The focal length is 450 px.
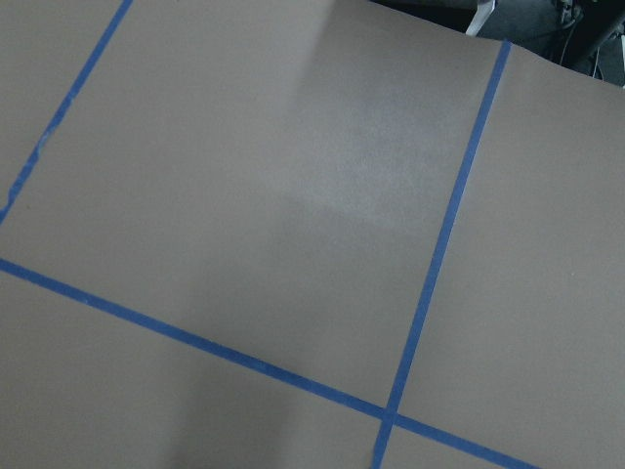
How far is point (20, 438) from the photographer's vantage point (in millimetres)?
377

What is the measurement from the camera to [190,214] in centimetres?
43.3

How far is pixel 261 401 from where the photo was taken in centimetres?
39.2

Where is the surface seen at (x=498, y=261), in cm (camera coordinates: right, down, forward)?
(17.7, 2.7, 43.2)

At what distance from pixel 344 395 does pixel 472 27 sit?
1.555 feet

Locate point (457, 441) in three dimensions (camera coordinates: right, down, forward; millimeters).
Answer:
(124, 180, 390)

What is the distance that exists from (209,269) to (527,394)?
309mm

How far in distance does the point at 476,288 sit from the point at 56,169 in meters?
0.420

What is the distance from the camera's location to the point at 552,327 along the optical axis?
41.8cm

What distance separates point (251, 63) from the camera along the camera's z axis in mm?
477

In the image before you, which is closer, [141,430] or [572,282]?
[141,430]

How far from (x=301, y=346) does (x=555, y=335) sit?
23.4cm

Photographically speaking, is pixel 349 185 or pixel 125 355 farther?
pixel 349 185

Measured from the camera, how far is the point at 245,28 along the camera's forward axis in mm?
488

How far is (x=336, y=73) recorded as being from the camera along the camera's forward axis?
1.569 feet

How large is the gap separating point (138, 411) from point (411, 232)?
0.293 meters

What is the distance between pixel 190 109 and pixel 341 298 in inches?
9.59

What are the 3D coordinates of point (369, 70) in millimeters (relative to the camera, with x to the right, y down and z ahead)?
(59, -173, 481)

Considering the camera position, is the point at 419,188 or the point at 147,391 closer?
the point at 147,391

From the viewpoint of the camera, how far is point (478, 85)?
481mm

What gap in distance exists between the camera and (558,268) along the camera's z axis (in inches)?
17.03
